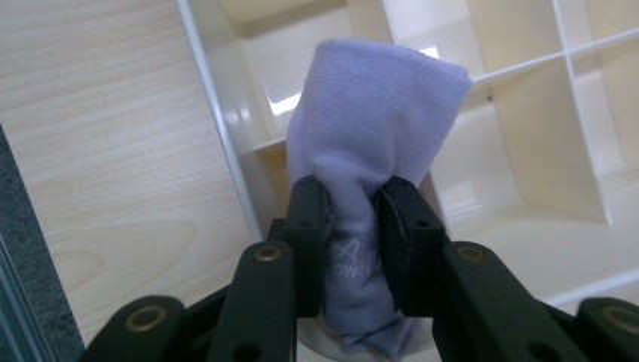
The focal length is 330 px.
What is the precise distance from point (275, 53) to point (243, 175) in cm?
9.2

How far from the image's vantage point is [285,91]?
157mm

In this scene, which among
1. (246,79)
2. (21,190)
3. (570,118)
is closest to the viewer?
(570,118)

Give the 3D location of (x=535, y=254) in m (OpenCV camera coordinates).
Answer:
(0.076, 0.026, 0.114)

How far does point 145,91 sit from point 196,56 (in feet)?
0.299

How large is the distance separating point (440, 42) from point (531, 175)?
0.076 m

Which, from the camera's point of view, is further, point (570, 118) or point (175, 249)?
point (175, 249)

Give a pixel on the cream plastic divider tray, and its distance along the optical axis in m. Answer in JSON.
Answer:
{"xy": [528, 181], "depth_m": 0.155}

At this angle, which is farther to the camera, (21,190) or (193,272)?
(21,190)

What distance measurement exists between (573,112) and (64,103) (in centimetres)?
21.5

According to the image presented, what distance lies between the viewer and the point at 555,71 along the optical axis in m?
0.119

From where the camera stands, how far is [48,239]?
0.156 meters

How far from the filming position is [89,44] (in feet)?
0.499

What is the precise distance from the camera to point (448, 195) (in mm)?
163

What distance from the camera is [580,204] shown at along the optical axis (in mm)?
127

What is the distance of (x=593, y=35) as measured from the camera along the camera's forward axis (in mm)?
161

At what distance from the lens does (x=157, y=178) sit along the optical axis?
0.157m

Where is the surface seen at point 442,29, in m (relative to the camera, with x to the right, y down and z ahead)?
(0.059, -0.074, 0.158)
